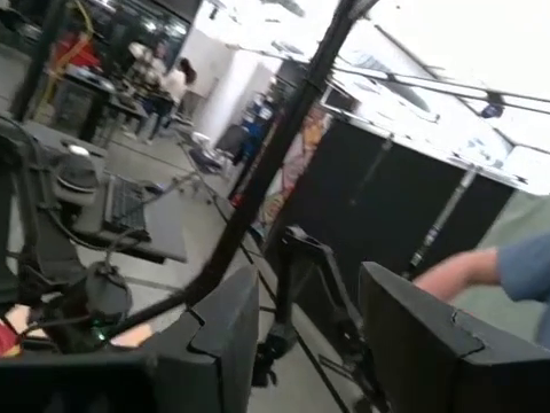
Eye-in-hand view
- How far is pixel column 424, row 165 located from pixel column 284, row 53 (centimetres)? Tell me briefly.
- Somewhere around 343.2 cm.
- How far from the camera would you say pixel column 48, row 224 is (centimetres)? Answer in a sentence.
- The camera is 52.9 cm from pixel column 48, row 224.
- camera distance: pixel column 424, row 165 less than pixel column 189, row 365?
- no
- Given pixel column 486, row 236 and pixel column 284, row 53, return the one closer to the camera. Tell me briefly.
- Closer: pixel column 486, row 236
- Is pixel column 232, row 303 out past 10 cm from the camera?
- no
- Let me know the depth of pixel column 440, row 373. Answer in centimetres. Answer in a sentence.
- The depth is 6.4 cm.
